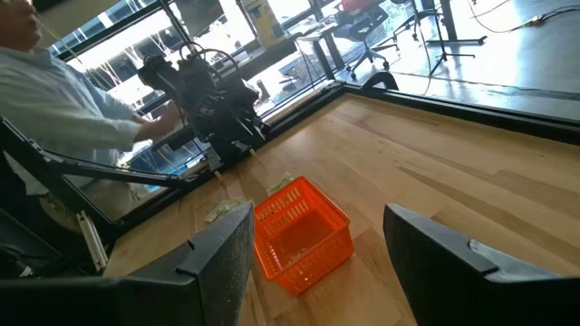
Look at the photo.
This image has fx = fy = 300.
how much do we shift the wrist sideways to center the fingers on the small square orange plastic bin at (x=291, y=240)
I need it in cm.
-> left by 1.5 cm
